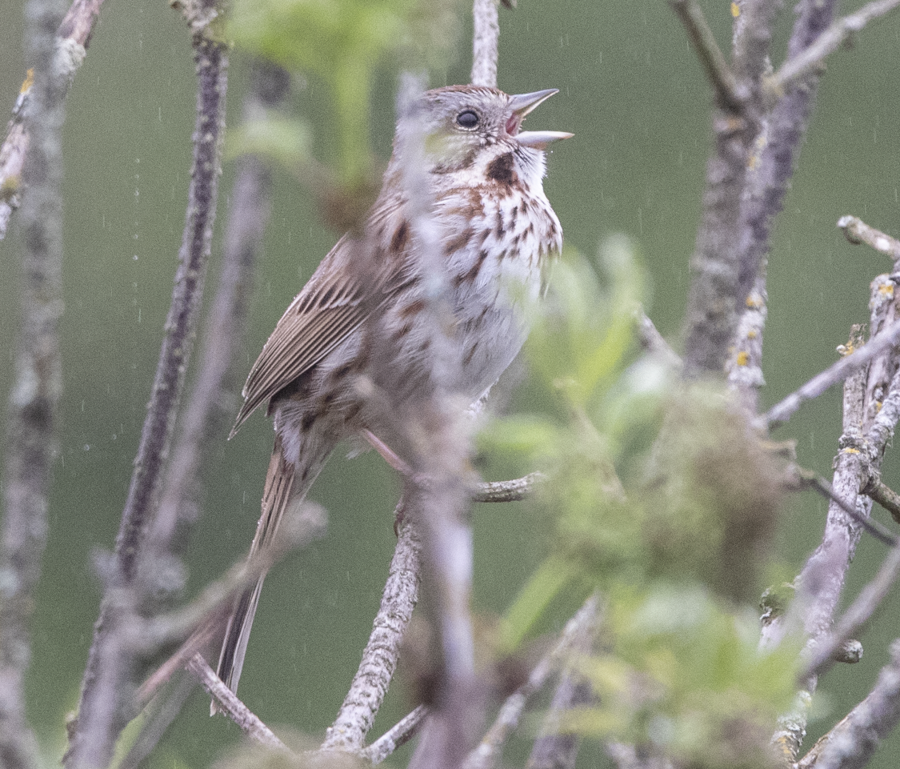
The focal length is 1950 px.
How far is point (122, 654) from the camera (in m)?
0.212
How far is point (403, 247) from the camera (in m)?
0.405
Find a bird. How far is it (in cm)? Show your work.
Position in the image: (397, 287)
Opposite edges: (213, 710), (550, 89)
Size in the image = √((550 - 213)² + (710 - 89)²) = 707 px
Real size ≈ 14.8 cm
Depth = focal length · real size / size in the image = 1950 · 14.8 / 707 = 40.8 cm
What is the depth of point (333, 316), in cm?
41.6
